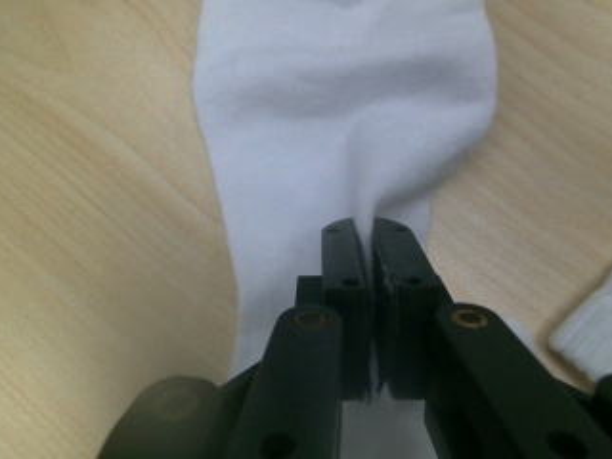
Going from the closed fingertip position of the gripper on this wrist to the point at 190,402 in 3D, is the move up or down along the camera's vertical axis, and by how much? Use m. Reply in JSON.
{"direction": "down", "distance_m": 0.017}

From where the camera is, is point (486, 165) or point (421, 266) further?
point (486, 165)

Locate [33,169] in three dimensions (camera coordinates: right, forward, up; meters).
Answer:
(-0.083, 0.130, 0.018)

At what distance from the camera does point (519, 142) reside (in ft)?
0.386

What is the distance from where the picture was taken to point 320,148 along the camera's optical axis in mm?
109

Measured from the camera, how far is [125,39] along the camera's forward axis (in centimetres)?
13.4

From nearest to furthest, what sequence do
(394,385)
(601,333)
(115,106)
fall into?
(394,385)
(601,333)
(115,106)

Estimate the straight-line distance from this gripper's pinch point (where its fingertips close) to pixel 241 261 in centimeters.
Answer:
3.4

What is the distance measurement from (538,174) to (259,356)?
92 millimetres

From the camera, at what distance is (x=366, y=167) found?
0.330ft

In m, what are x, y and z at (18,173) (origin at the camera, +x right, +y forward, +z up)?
(-0.088, 0.131, 0.017)

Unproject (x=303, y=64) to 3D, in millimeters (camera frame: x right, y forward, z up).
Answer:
(-1, 125, 50)

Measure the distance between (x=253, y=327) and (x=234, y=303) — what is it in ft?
0.044

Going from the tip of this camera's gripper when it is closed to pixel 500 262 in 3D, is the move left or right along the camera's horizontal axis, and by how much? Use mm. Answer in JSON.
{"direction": "right", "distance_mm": 40}

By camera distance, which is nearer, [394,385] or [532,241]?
[394,385]

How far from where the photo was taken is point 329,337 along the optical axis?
65 millimetres

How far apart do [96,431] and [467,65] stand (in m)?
0.148

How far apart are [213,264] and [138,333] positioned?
0.028 metres

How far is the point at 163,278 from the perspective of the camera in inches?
4.77

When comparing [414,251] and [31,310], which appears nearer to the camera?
[414,251]

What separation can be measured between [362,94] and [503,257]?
62mm

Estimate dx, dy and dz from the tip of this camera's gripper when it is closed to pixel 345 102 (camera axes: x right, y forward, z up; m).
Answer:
(-0.003, 0.013, 0.045)

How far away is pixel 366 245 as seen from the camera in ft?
0.319

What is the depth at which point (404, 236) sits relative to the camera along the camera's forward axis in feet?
0.295

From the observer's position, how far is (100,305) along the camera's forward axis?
0.399 ft

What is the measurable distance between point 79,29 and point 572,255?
165 mm

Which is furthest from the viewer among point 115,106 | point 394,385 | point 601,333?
point 115,106
